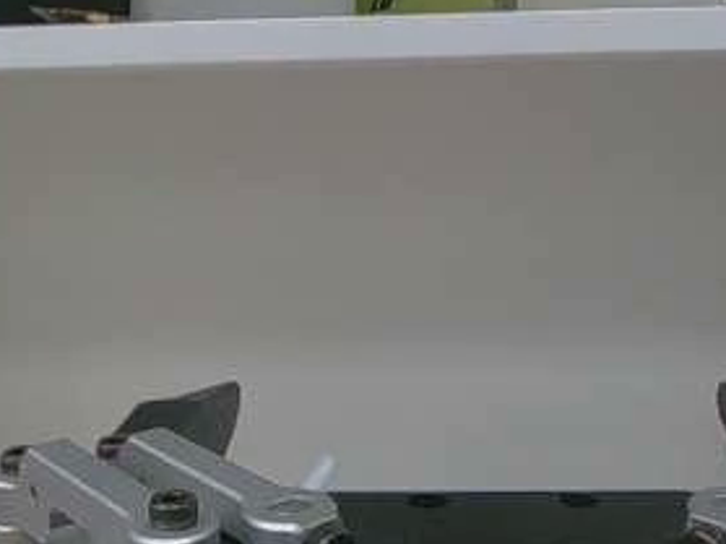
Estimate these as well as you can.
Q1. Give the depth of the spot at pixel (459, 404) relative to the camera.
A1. 4.0 centimetres

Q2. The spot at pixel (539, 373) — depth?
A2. 3.9 centimetres

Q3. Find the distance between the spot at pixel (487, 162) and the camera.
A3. 3.8 centimetres

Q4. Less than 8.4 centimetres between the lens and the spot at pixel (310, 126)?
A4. Yes

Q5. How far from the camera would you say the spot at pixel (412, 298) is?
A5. 3.9 centimetres

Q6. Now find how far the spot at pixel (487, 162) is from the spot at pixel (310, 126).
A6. 0.7 centimetres

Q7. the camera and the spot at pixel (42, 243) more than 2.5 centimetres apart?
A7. Yes

